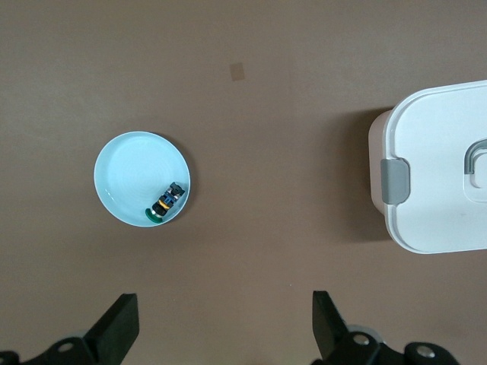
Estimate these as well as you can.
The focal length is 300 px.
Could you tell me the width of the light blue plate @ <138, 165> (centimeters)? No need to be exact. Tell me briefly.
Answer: Measured across, the light blue plate @ <138, 165> comes to 19 centimeters.
